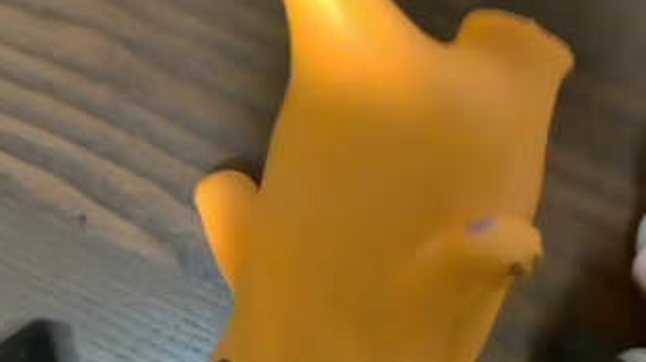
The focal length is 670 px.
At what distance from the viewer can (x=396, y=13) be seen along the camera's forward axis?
14.1 cm

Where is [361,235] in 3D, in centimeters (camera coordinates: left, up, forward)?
(-0.7, -1.0, 13.0)

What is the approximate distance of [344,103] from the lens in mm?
135

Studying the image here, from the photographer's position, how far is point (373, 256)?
12.9cm

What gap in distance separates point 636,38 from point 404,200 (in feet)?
0.365

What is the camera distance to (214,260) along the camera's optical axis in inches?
7.61

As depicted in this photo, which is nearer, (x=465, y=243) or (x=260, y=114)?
(x=465, y=243)

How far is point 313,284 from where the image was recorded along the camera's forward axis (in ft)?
0.432

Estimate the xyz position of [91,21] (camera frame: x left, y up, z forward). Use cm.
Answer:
(7.2, 4.9, 19.9)

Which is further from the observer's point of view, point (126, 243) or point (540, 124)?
point (126, 243)

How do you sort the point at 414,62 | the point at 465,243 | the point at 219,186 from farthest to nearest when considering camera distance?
the point at 219,186 → the point at 414,62 → the point at 465,243

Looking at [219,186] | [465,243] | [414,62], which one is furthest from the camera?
[219,186]

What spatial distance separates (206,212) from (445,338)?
0.081 metres

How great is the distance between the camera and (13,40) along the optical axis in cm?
19.9

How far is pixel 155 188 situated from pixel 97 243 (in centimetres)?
2.3

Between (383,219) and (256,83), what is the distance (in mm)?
82

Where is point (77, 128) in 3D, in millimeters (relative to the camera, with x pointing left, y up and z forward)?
(74, 16, 197)

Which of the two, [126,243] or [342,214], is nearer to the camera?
[342,214]

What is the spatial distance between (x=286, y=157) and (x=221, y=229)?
4.6 cm

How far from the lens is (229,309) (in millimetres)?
192

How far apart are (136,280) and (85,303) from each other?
0.64 inches

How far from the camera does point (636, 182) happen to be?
7.59 inches

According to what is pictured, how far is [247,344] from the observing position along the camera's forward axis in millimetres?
135
